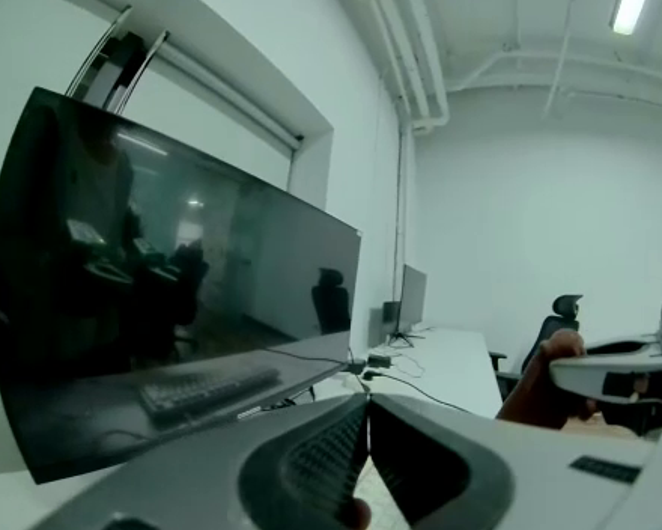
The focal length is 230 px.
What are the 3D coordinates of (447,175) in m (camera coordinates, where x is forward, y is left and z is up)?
(2.017, -1.137, 0.927)

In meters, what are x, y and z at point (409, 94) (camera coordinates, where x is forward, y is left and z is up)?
(1.770, -0.669, 1.611)

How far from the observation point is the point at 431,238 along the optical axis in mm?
2039

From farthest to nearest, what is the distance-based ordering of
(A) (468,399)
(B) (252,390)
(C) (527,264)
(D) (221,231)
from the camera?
1. (C) (527,264)
2. (A) (468,399)
3. (B) (252,390)
4. (D) (221,231)

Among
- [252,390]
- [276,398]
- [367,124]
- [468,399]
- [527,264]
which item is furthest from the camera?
[527,264]

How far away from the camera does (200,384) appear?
25.8 centimetres

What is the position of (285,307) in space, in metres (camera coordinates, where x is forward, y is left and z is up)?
(0.384, 0.079, -0.072)

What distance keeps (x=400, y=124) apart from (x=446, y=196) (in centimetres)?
84.7

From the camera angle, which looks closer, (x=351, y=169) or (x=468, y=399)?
(x=468, y=399)

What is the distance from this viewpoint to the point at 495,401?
1.617 feet

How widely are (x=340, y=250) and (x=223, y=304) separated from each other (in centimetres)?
29.4

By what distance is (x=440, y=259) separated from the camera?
197.4 centimetres

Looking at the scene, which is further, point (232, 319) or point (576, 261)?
point (576, 261)

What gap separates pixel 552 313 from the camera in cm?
137.8

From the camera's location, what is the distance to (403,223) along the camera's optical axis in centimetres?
186.2

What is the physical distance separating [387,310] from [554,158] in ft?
7.43

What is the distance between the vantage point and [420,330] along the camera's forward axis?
1.75 metres

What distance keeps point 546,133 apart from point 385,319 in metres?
2.52

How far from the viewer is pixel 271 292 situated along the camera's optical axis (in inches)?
14.19

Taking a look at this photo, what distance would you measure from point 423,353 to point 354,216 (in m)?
0.81

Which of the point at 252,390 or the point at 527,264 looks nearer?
the point at 252,390

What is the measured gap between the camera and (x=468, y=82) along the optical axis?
1.58 meters

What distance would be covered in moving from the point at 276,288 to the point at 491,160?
2.44 m
